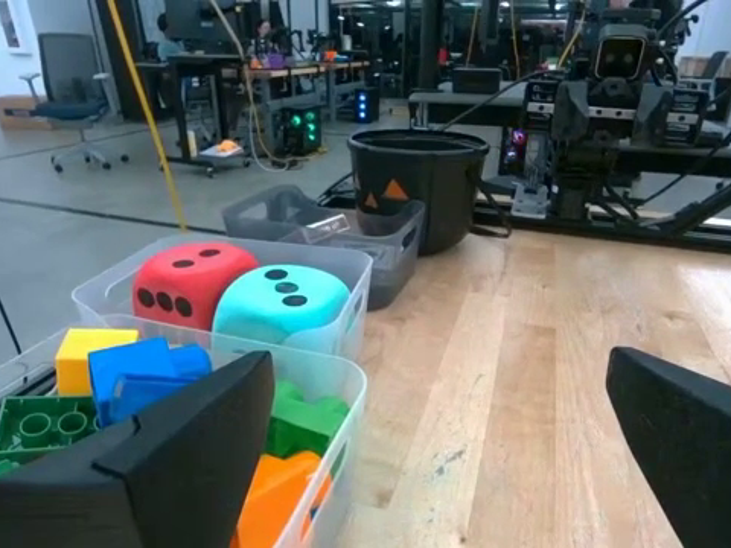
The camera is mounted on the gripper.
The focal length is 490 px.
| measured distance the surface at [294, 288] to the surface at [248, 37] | 4.614 m |
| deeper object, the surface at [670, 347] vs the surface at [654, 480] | the surface at [670, 347] |
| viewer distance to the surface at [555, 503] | 0.285 m |
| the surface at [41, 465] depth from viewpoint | 0.063 m |
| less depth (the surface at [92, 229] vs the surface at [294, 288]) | the surface at [294, 288] |
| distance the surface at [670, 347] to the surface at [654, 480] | 0.411 m |
